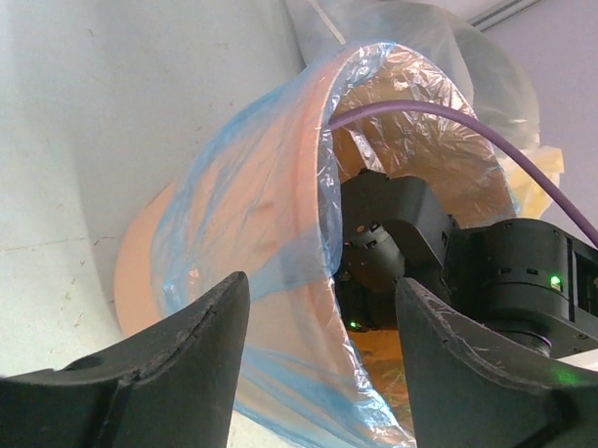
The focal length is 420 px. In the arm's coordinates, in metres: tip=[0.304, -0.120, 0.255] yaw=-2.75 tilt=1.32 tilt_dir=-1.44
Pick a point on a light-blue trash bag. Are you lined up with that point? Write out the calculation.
Light-blue trash bag: at (249, 222)
Spot straight below the gripper: (87, 334)
Gap right in the picture ≈ -0.003 m
Gap up in the picture ≈ 0.035 m
Picture right, in the arm's axes = (cos(yaw), sin(yaw)) = (cos(-2.75), sin(-2.75)) = (-0.924, -0.382)
Picture up, in the arm's axes = (-sin(yaw), cos(yaw)) = (0.382, -0.924)
Move = gap right × picture right + gap up × picture up = -0.003 × (-0.924, -0.382) + 0.035 × (0.382, -0.924) = (0.016, -0.031) m
New position = tip + move = (0.304, -0.120) + (0.016, -0.031) = (0.320, -0.151) m
Length of the move = √(0.016² + (-0.031)²) = 0.035 m
Lined up (within 0.02 m)? 0.035 ≥ 0.02, so no
